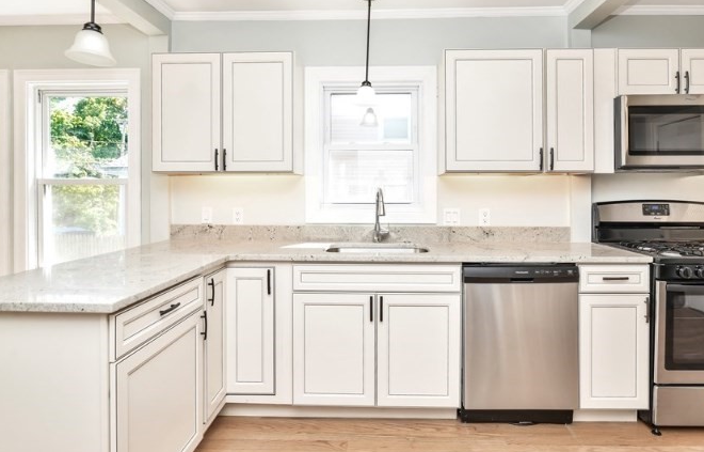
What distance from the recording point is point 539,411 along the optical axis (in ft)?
7.99

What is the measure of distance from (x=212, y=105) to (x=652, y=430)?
9.91ft

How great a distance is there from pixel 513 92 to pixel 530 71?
0.52 feet

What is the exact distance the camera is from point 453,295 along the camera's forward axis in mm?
2405

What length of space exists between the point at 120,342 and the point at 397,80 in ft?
7.37

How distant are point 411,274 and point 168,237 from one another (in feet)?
5.65

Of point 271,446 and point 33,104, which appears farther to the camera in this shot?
point 33,104

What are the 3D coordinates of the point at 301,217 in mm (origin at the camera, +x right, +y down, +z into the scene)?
(-340, -61, 3106)

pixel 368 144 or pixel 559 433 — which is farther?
pixel 368 144

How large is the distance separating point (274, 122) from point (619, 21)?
234cm

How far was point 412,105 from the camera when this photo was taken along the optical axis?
3057mm

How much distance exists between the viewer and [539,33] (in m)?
2.94

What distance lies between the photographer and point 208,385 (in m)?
2.27

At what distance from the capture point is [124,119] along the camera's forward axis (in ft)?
10.4

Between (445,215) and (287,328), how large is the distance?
1268 millimetres

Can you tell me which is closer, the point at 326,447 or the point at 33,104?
the point at 326,447

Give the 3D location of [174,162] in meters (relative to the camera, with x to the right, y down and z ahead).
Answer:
(-1.07, -0.38, 2.79)

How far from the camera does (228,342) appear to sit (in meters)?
2.49

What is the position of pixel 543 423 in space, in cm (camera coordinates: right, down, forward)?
(102, 105, 245)

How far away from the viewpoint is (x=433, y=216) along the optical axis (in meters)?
3.03

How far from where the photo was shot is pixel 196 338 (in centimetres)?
211
